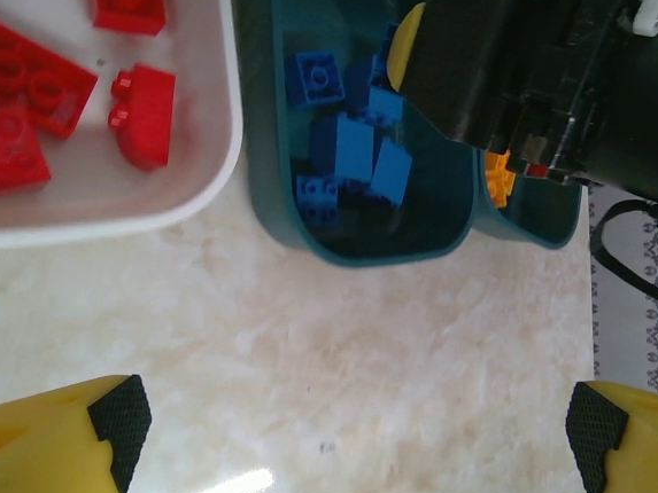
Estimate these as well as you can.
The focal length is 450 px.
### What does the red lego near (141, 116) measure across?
0.029 m.

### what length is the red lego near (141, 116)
0.051 m.

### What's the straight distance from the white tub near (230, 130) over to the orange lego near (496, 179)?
0.254 m.

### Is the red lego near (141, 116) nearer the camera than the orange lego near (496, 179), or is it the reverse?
The red lego.

